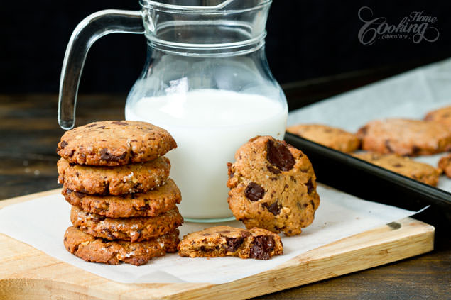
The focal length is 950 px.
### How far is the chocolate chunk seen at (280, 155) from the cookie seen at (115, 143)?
121 mm.

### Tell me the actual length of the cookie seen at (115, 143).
72 mm.

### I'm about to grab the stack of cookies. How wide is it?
67 mm.

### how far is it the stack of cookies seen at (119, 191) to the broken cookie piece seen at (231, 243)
78 mm.

